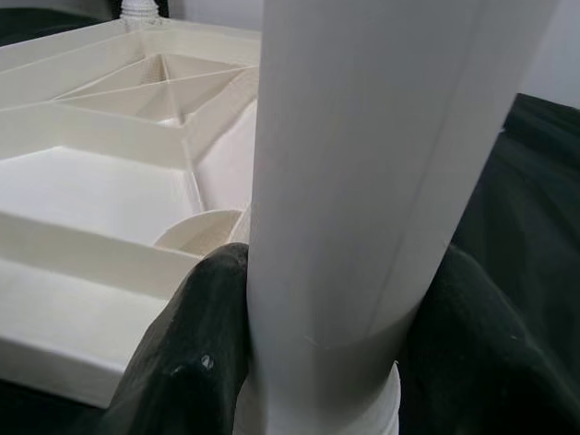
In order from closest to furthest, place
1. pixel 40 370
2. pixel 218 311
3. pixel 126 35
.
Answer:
1. pixel 218 311
2. pixel 40 370
3. pixel 126 35

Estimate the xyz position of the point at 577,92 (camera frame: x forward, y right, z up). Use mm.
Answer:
(437, 342, 148)

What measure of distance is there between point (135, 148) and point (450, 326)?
0.774 ft

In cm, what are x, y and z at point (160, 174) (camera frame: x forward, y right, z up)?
(23.5, -8.2, 2.7)

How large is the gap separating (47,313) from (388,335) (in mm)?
132

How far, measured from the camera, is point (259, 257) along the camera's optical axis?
6.3 centimetres

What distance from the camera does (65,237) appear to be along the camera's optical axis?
156 millimetres

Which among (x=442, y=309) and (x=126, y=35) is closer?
(x=442, y=309)

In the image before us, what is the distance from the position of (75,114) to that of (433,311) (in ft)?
0.88

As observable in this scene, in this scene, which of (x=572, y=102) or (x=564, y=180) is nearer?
(x=564, y=180)

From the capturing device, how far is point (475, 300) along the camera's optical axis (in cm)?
6.0

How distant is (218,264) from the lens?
0.07m

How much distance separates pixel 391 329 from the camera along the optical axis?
0.07 metres

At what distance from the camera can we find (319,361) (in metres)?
0.07

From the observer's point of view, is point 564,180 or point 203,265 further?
point 564,180

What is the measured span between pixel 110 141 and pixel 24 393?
16.5cm

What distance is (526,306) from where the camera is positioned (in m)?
0.17

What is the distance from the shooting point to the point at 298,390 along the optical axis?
72 millimetres

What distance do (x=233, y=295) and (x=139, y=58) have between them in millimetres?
437

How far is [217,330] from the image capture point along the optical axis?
59 mm

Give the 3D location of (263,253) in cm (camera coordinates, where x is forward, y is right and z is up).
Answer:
(6.2, -0.4, -0.6)

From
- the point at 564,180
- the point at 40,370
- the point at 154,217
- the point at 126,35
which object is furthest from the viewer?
the point at 126,35
